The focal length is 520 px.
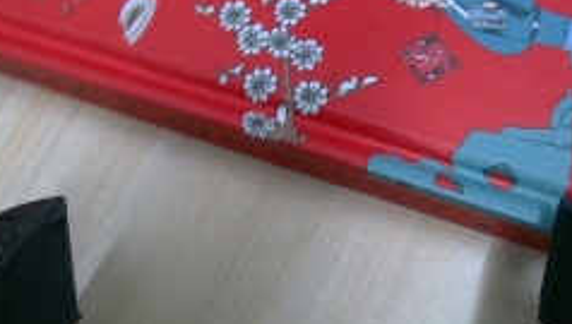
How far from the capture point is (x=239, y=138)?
0.11m

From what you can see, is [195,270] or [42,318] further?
[195,270]

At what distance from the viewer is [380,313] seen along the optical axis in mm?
98

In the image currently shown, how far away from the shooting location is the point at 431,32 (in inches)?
4.42

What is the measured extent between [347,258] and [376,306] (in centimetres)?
1.1

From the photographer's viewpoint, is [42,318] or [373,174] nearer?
[42,318]

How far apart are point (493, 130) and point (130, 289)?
77 millimetres

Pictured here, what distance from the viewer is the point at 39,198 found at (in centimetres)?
10.5

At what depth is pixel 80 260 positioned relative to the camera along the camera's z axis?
100mm

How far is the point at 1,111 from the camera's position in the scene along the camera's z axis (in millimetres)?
112

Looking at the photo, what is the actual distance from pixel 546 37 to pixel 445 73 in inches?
0.93

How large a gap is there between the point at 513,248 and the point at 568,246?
0.87 inches

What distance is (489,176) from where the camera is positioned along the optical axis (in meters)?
0.10

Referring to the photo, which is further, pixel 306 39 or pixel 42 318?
pixel 306 39

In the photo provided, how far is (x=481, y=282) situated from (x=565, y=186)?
0.02 metres

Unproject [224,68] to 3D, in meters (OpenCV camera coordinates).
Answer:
(-0.013, -0.019, 0.107)

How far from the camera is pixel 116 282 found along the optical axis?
9.9 centimetres

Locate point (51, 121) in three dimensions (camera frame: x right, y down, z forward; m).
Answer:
(-0.051, -0.009, 0.112)

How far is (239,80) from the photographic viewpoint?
107 mm

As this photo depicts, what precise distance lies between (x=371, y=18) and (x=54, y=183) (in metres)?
0.07

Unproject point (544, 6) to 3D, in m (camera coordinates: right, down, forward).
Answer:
(0.055, -0.033, 0.115)
